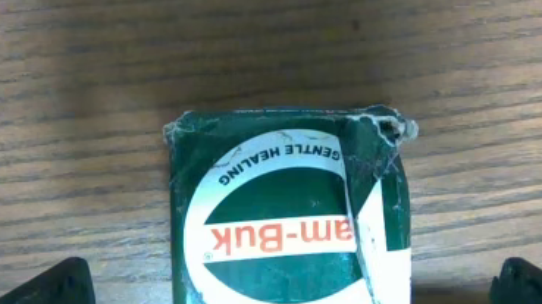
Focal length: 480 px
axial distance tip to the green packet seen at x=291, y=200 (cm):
3
